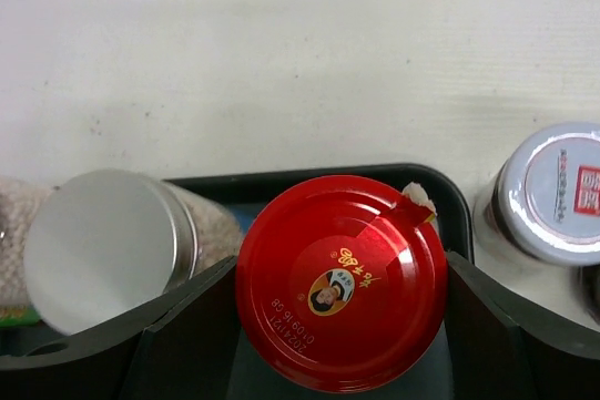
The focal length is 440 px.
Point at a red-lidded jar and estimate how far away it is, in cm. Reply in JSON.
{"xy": [341, 265], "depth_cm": 12.5}
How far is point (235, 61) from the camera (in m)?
0.320
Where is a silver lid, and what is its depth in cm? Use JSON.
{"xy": [575, 186], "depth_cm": 18.3}
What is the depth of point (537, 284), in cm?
26.8
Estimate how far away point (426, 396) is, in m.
0.265
